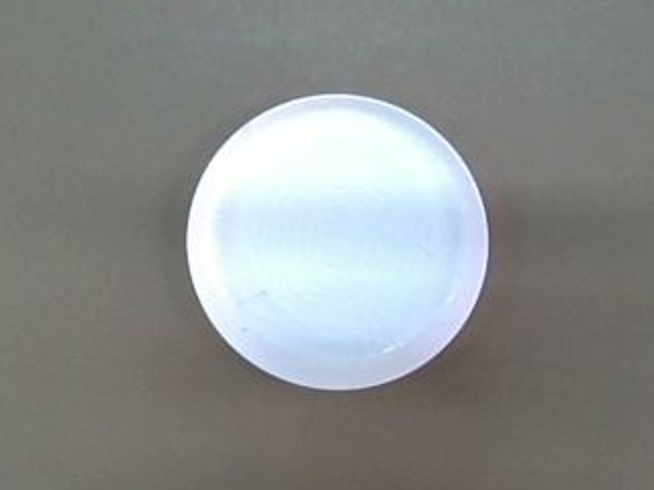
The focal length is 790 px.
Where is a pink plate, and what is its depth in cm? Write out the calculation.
Location: (338, 243)
Endpoints: (187, 242), (487, 242)
Apparent size = 487 − 187 = 300 px
Actual size ≈ 18.4 cm
Distance from the camera = focal length × actual size ÷ apparent size = 790 × 18.4 ÷ 300 = 48.5 cm
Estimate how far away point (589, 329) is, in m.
0.504
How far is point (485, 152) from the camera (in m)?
0.478
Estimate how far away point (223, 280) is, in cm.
50.6
